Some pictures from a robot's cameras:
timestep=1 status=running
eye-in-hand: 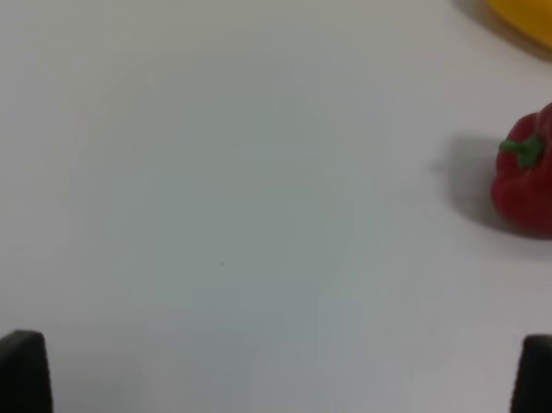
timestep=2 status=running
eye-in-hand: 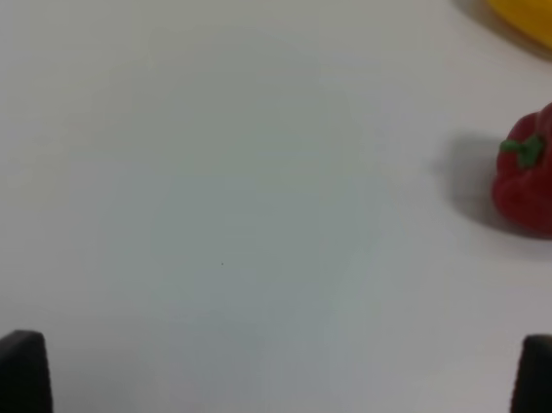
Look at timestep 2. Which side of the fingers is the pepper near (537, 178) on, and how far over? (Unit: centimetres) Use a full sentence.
In the left-right direction, the pepper near (537, 178) is displaced from the claw by 16.0cm right.
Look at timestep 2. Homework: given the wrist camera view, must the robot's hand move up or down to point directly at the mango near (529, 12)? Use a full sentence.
Pointing the TCP at the mango near (529, 12) means moving it in the image up.
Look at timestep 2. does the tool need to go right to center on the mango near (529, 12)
yep
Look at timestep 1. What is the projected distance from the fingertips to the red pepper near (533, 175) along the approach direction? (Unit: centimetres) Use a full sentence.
The forward distance from the fingertips along the tool axis to the red pepper near (533, 175) is 23.3cm.
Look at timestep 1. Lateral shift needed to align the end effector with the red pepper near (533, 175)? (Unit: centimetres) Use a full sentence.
The left/right displacement of the red pepper near (533, 175) relative to the tool tip is 15.9cm right.
